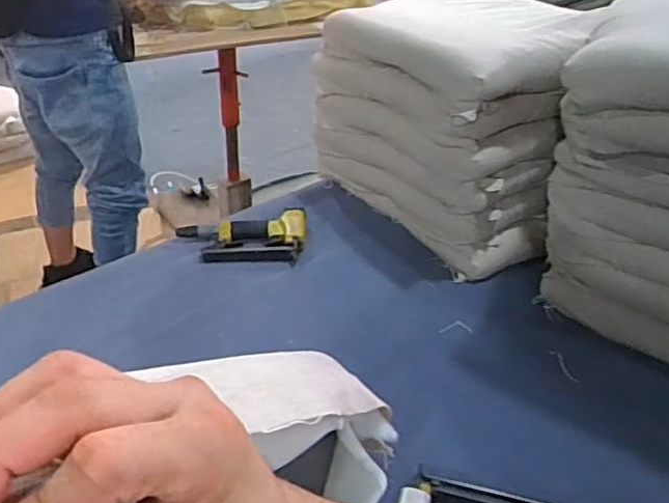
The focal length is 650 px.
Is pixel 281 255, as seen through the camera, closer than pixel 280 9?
Yes

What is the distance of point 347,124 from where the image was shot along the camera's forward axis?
4.244ft

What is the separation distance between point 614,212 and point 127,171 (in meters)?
1.007

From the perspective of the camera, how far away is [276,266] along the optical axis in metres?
1.227

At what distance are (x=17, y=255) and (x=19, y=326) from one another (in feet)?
3.495

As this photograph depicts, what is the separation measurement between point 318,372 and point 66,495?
330 mm

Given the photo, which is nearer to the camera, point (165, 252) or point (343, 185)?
point (165, 252)

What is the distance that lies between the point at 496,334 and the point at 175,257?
0.596m

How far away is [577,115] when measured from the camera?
88.0 centimetres

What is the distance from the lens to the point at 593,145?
2.895ft

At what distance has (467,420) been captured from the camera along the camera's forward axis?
94.8cm

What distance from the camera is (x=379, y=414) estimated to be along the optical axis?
22.80 inches

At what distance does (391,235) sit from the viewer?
128.8cm

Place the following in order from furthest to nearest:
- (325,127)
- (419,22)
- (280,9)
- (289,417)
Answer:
(280,9)
(325,127)
(419,22)
(289,417)

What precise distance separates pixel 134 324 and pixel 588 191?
2.491 feet

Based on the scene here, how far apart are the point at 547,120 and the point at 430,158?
0.199 m

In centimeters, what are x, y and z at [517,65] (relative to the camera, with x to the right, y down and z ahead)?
(29.2, -29.7, 103.8)

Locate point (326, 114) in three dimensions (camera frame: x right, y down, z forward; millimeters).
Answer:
(-17, -283, 1338)

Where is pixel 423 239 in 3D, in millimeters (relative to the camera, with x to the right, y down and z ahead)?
(171, -24, 1254)

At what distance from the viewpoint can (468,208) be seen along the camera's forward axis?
3.682ft

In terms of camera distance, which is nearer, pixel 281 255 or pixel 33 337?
pixel 33 337

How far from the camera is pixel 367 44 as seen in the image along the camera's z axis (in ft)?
3.922

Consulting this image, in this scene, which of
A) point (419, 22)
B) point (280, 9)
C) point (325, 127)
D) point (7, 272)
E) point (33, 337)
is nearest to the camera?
point (33, 337)
